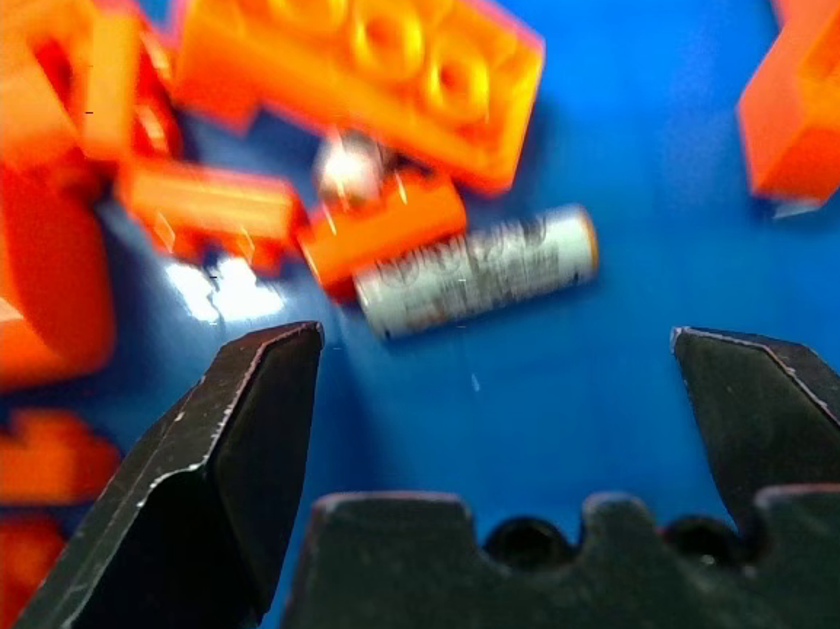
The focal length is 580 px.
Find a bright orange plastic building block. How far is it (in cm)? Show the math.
Location: (422, 67)
Edges: (185, 16), (532, 104)
Size in the image = √((532 − 185)² + (104 − 16)²) = 358 px
True size ≈ 6.0 cm
Depth = focal length × true size ÷ size in the image = 580 × 6.0 ÷ 358 = 9.7 cm
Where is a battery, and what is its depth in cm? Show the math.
Location: (473, 274)
Edges: (363, 307), (594, 237)
Size in the image = √((594 − 363)² + (307 − 237)²) = 241 px
True size ≈ 4.5 cm
Depth = focal length × true size ÷ size in the image = 580 × 4.5 ÷ 241 = 10.8 cm
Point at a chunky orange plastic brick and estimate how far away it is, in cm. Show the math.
Location: (192, 208)
Edges: (121, 199), (294, 231)
Size in the image = √((294 − 121)² + (231 − 199)²) = 176 px
True size ≈ 3.1 cm
Depth = focal length × true size ÷ size in the image = 580 × 3.1 ÷ 176 = 10.2 cm
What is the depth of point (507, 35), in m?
0.105
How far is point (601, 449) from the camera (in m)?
0.110
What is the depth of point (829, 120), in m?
0.100
